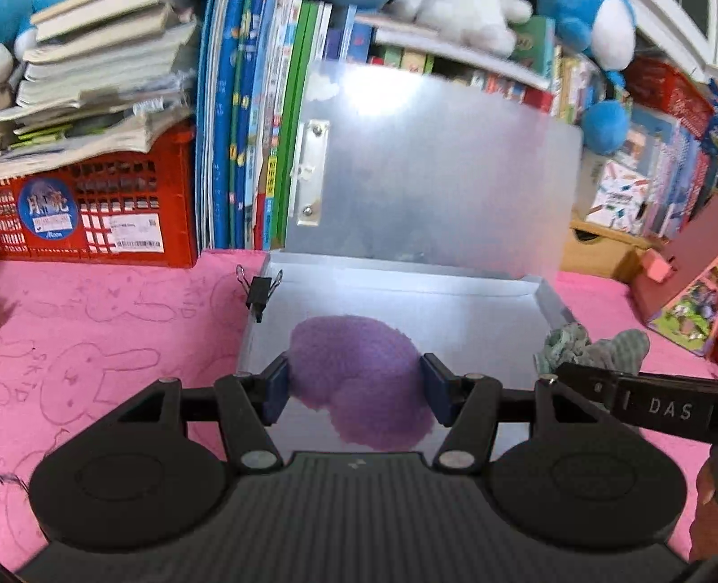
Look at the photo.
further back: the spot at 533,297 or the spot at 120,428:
the spot at 533,297
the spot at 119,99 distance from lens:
7.3in
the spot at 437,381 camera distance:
4.5in
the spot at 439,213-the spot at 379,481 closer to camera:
the spot at 379,481
